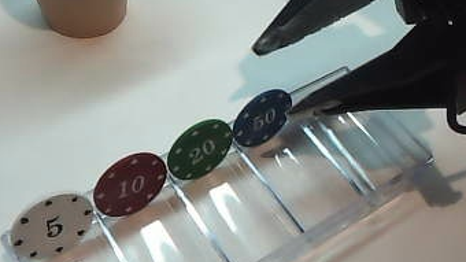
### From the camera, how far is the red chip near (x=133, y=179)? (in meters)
Around 0.300 meters.

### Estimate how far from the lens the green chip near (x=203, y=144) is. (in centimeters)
I'd estimate 31.6 centimeters.

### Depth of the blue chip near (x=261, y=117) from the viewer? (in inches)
Close to 13.1 inches.

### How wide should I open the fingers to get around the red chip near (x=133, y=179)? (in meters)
Somewhere near 0.037 meters.

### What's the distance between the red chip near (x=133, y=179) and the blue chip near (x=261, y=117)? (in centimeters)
About 7.6 centimeters.

